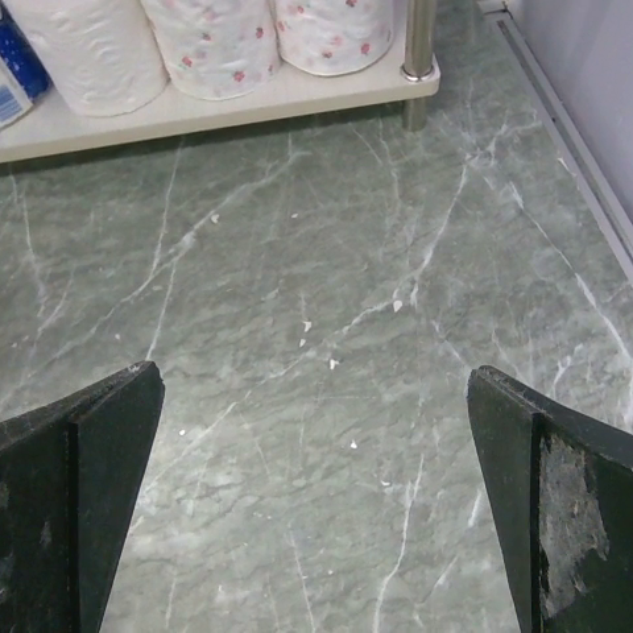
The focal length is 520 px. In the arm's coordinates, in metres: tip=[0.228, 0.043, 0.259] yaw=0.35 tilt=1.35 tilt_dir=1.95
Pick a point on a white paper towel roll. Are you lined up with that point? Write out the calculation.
White paper towel roll: at (94, 45)
Spot straight below the gripper: (365, 492)
Gap right in the image ≈ -0.204 m
Gap up in the image ≈ 0.324 m
Image right, in the arm's axes = (cos(yaw), sin(yaw)) = (cos(0.35), sin(0.35)) = (0.939, 0.343)
Image up, in the arm's axes = (-sin(yaw), cos(yaw)) = (-0.343, 0.939)
Move = gap right × image right + gap up × image up = -0.204 × (0.939, 0.343) + 0.324 × (-0.343, 0.939) = (-0.303, 0.234) m
New position = tip + move = (0.228, 0.043) + (-0.303, 0.234) = (-0.075, 0.277) m
Distance to move = √((-0.303)² + 0.234²) = 0.383 m
Lined up (within 0.02 m)? 0.383 ≥ 0.02, so no
